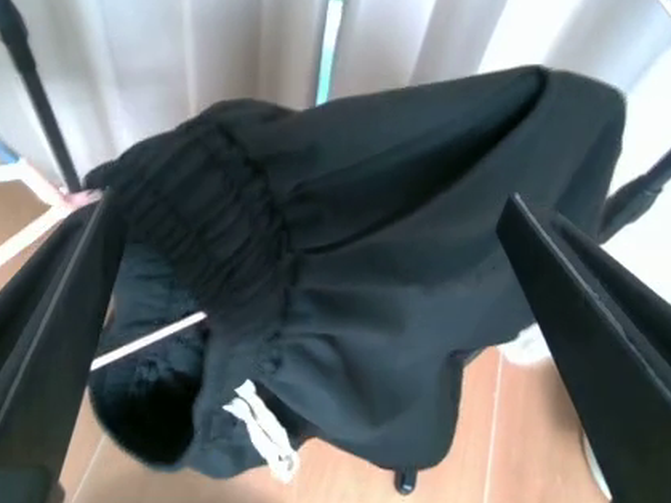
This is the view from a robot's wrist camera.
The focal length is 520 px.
- Tell me how far into the scene the point at x=644, y=229 sits, measured from the camera.
- 87.7 cm
- Tell me how far into the scene the point at x=21, y=207 sits, measured from the camera.
- 141.2 cm
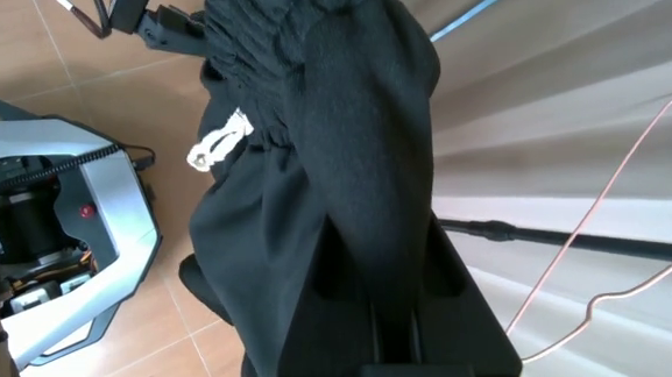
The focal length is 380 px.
- Tell me how far into the scene the point at x=85, y=45 sits, measured from the camera.
- 112.4 cm
- Tell me how far into the scene the point at x=441, y=130 sits, measured from the camera.
- 92.7 cm
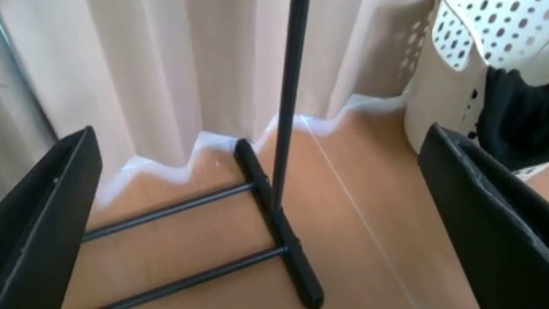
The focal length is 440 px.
- Tell me how far into the scene the point at x=149, y=67 sits, measured from the camera.
- 73.5 cm
- Tell me how far into the scene the point at x=355, y=195 sits, measured from the camera.
- 100.1 cm
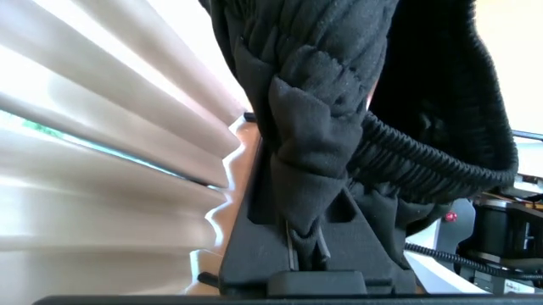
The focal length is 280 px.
- Tell me how far into the scene the point at x=117, y=96 sits, measured from the camera.
- 72.2 cm
- Tell me how far into the scene the point at x=529, y=44 sits, measured from the camera.
- 109.7 cm
